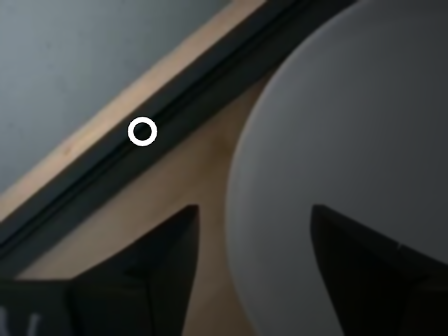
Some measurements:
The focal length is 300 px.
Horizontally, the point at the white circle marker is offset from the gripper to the left.
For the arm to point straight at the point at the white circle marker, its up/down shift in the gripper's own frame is 3 cm up.
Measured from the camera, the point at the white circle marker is 11 cm away.
